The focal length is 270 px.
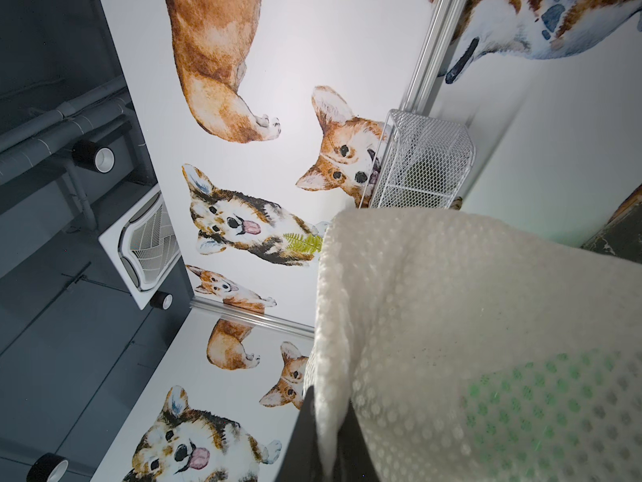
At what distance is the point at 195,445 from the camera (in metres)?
0.749

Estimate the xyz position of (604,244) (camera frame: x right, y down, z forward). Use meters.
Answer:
(0.531, 0.006, 0.488)

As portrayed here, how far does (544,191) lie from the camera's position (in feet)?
1.649

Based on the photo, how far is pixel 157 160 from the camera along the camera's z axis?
0.636 metres

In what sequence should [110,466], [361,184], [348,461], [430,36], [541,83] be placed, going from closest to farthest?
[348,461], [430,36], [541,83], [361,184], [110,466]

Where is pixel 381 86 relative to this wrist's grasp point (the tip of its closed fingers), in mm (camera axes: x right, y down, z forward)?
(98, -289, 351)

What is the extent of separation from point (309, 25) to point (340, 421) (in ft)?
1.629

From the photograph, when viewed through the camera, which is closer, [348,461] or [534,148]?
[348,461]

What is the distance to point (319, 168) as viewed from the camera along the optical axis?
0.562 meters

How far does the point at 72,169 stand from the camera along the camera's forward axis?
202.8cm

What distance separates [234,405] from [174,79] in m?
0.812

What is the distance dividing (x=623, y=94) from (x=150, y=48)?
2.494 ft

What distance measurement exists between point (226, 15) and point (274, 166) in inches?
9.50

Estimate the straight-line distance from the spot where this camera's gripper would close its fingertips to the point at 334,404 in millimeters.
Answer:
21

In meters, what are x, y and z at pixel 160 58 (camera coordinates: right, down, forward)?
(-0.284, -0.302, 0.489)

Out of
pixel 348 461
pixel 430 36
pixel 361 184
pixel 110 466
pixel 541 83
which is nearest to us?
pixel 348 461

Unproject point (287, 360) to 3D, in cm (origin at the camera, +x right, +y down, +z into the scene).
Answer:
(-11.4, 38.8, 93.7)

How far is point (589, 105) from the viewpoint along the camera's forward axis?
1.330 ft

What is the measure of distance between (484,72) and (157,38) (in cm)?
54.1

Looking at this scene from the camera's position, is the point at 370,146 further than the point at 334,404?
Yes

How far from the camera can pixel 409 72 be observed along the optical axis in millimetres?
424

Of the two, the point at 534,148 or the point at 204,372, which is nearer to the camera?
the point at 534,148

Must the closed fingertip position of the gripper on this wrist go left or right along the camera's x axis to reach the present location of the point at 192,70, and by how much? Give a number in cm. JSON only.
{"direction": "left", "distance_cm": 23.2}

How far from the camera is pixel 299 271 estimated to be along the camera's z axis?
2.626 feet

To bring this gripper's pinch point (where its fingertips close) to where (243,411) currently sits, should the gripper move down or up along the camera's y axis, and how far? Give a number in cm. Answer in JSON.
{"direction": "down", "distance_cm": 43.2}

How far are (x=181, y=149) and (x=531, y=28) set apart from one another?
64.8 cm

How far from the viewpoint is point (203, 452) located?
2.431 feet
